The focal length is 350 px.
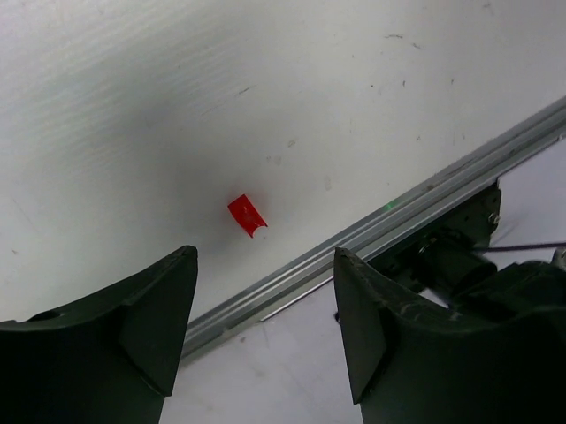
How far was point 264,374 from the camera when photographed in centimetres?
38.4

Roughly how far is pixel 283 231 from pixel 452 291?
173mm

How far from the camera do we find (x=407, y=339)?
0.065 metres

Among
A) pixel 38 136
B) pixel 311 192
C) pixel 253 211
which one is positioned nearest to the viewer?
pixel 38 136

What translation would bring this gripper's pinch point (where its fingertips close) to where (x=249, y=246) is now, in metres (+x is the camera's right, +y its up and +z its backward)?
(-0.016, -0.009, -0.136)

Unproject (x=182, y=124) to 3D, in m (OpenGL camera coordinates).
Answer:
(-0.057, 0.056, -0.212)

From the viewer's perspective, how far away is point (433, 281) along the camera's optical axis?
1.153ft

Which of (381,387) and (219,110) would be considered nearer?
(381,387)

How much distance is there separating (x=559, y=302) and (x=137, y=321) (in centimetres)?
30.4

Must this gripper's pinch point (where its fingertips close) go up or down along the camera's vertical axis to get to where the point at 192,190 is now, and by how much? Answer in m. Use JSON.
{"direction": "up", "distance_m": 0.034}

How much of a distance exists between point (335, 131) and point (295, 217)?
7.7 centimetres

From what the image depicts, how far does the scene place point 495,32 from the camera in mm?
276

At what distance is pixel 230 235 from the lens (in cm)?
27.1

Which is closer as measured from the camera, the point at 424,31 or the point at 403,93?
the point at 424,31

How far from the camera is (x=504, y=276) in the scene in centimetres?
29.5

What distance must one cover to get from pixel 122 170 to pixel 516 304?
0.983ft

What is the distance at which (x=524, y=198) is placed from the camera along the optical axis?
421 mm

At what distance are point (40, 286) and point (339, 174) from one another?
0.230 m

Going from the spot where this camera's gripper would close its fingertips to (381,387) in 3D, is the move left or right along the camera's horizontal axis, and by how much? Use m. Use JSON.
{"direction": "right", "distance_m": 0.030}

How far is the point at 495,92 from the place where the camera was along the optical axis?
31.2cm

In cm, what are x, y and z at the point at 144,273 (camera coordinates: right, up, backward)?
(-4.1, -1.8, -10.8)

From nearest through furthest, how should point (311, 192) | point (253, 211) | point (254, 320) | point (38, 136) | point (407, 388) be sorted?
point (407, 388) → point (38, 136) → point (253, 211) → point (311, 192) → point (254, 320)

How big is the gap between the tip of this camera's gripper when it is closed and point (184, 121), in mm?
109

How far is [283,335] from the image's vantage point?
0.360m

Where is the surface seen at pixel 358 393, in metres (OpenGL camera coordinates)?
(0.025, -0.053, -0.103)

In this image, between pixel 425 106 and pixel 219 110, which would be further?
pixel 425 106

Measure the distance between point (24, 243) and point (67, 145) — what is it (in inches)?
2.75
